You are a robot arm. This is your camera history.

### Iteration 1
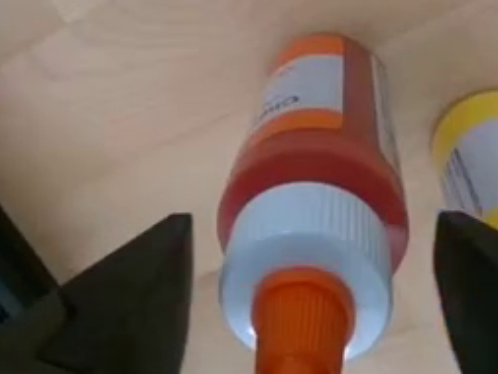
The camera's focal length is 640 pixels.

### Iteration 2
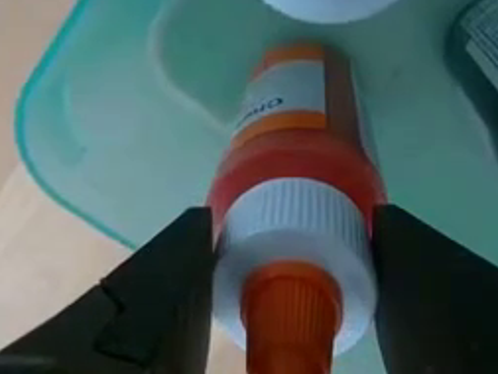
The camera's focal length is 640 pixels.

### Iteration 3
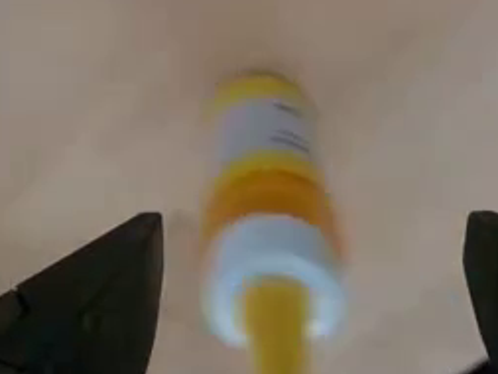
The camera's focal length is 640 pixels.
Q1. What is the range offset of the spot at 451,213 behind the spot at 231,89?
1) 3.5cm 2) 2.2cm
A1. 1)

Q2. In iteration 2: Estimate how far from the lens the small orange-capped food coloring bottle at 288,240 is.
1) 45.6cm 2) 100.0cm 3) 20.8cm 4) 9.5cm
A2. 4)

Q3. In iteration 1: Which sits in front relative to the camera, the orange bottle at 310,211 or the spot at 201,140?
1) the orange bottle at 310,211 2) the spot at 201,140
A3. 1)

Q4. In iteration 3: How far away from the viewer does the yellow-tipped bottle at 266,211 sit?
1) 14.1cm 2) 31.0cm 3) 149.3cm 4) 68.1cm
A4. 1)

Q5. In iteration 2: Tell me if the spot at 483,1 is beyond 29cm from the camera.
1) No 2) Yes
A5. 1)

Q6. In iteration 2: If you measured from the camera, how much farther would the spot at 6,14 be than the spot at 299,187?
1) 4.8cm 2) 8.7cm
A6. 2)

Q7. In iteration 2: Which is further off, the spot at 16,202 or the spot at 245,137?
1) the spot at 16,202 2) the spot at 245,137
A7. 1)

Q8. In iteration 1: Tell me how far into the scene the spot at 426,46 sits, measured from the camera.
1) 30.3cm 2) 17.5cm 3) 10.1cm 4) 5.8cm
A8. 2)

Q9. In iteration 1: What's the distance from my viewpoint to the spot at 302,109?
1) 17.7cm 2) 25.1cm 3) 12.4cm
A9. 3)

